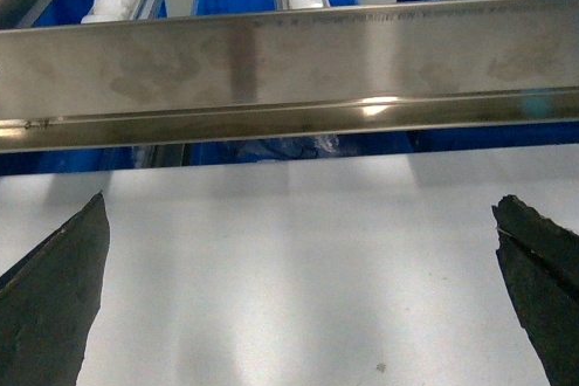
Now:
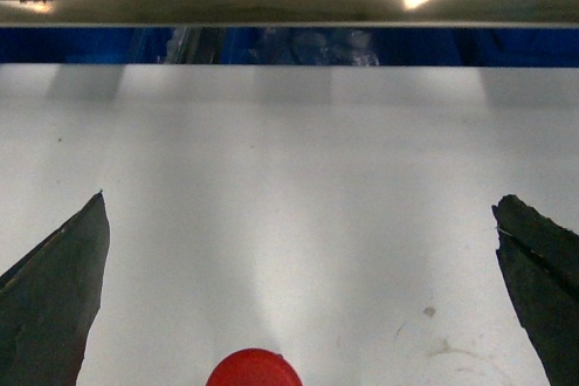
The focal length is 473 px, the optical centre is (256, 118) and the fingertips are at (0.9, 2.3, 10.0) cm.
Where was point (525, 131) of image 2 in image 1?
[447, 205]
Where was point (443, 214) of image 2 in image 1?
[387, 282]
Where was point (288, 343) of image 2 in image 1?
out of view
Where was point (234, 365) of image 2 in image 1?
out of view
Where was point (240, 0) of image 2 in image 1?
[208, 119]
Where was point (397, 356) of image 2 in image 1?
out of view
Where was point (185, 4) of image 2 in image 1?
[164, 125]
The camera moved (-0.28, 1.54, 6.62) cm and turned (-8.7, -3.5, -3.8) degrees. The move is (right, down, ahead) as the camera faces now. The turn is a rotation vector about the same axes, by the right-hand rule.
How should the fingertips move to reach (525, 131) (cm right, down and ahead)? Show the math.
In image 1: (447, 205)
Lens distortion: small
Corrected for the turn = (447, 205) rotated by (8.7, 3.5, 3.8) degrees = (474, 147)
Parallax in x = 474 − 525 = -51 px
Pixels from centre = 474 − 256 = 218 px
Depth = (focal length × move right − pixels from centre × move ahead) / parallax = (473 × (-0.28) − 218 × 6.62) / (-51) = (-132.44 − 1443.16) / (-51) = -1575.6 / (-51) = 30.9 cm
Right of the camera ≈ 17.8 cm
Down from the camera ≈ 0.8 cm
From the fingertips = (right, down, depth) − fingertips = (17.8, 0.8, 30.9) − (0.9, 2.3, 10.0) = (16.9, -1.5, 20.9) cm
Between the fingers? no
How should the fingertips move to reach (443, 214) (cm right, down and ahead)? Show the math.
In image 1: (387, 282)
Lens distortion: small
Corrected for the turn = (387, 282) rotated by (8.7, 3.5, 3.8) degrees = (404, 216)
Parallax in x = 404 − 443 = -39 px
Pixels from centre = 404 − 256 = 148 px
Depth = (focal length × move right − pixels from centre × move ahead) / parallax = (473 × (-0.28) − 148 × 6.62) / (-39) = (-132.44 − 979.76) / (-39) = -1112.2 / (-39) = 28.5 cm
Right of the camera = (x − centre x) × depth / focal length = (443 − 256) × 28.5 / 473 = 11.3 cm
Down from the camera = (y − centre y) × depth / focal length = (214 − 118) × 28.5 / 473 = 5.8 cm
From the fingertips = (right, down, depth) − fingertips = (11.3, 5.8, 28.5) − (0.9, 2.3, 10.0) = (10.4, 3.5, 18.5) cm
Between the fingers? no
